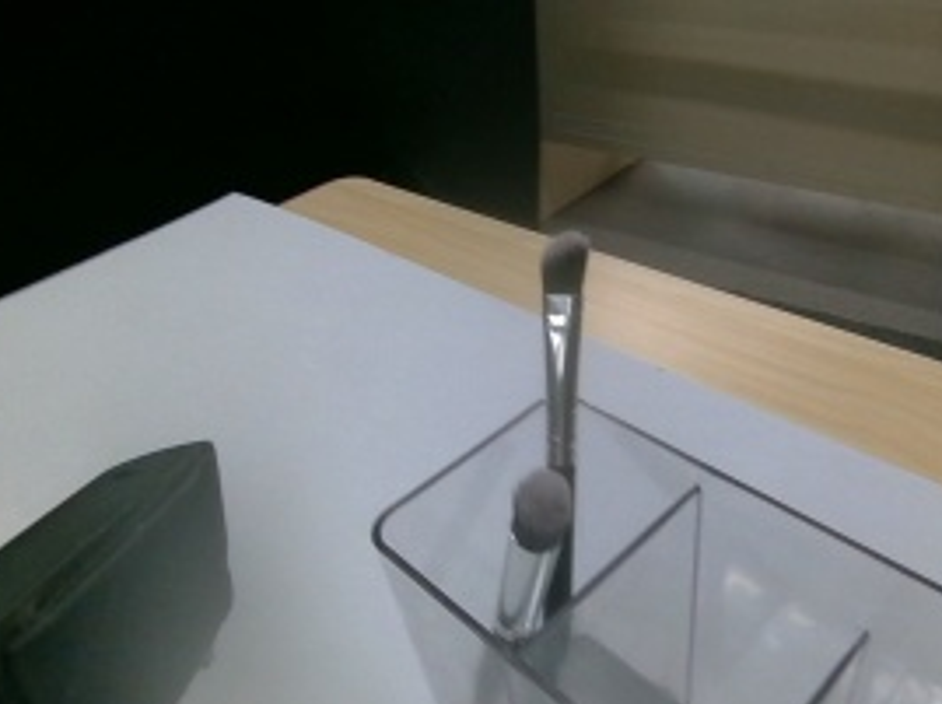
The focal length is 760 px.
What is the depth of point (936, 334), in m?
1.381
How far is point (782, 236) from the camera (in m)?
1.706
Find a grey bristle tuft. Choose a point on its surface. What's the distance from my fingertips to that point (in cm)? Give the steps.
Where the fingertips would meet: pixel (580, 463), depth ≈ 11.2 cm
Grey bristle tuft: pixel (544, 495), depth ≈ 10.0 cm
Forward = object depth − fingertip depth = 10.0 − 11.2 = -1.2 cm
Right of the fingertips ≈ -0.6 cm
Down from the fingertips ≈ 0.4 cm
Distance = √(forward² + right² + down²) = √((-1.2)² + (-0.6)² + 0.4²) = 1.4 cm
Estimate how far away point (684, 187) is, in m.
1.944
